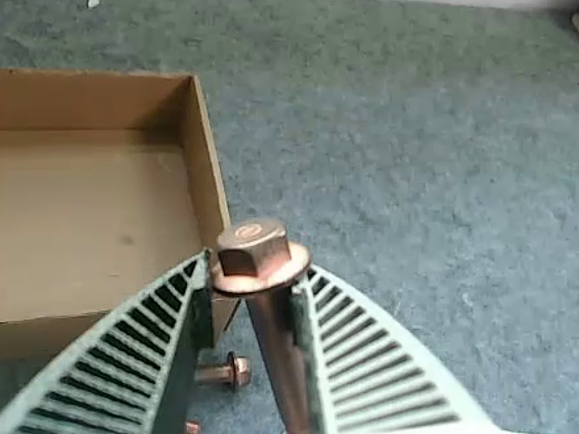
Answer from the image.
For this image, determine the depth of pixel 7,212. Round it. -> 33 cm
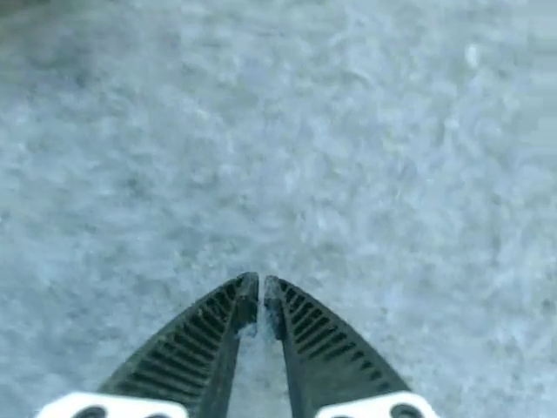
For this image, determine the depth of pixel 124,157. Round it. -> 15 cm
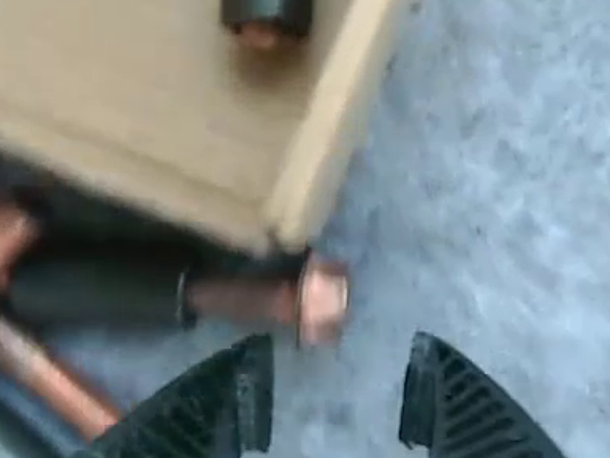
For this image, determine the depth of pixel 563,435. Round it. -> 14 cm
